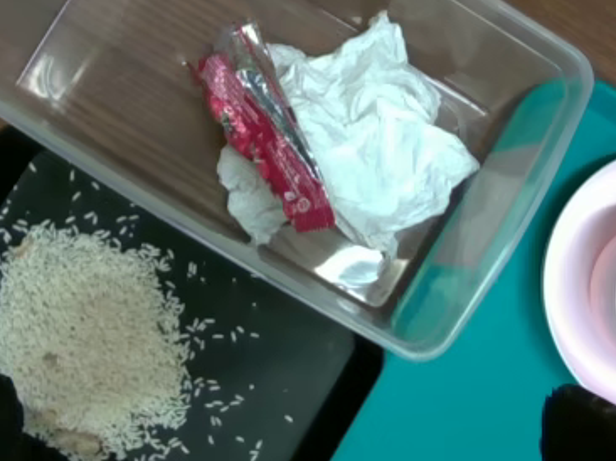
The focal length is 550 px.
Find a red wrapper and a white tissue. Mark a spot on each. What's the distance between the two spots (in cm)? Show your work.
Red wrapper: pixel (236, 69), depth ~ 32.2 cm
White tissue: pixel (392, 162), depth ~ 34.8 cm
Gap in the image plane ~ 11.0 cm
Depth gap = 34.8 - 32.2 = 2.6 cm
Straight-line distance = sqrt(gap in the image plane**2 + depth gap**2) = sqrt(11.0**2 + 2.6**2) = 11.3 cm
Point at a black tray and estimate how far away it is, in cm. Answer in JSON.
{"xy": [310, 365], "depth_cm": 36.2}
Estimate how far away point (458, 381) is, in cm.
36.7
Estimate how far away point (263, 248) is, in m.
0.359
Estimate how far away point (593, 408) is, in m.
0.082
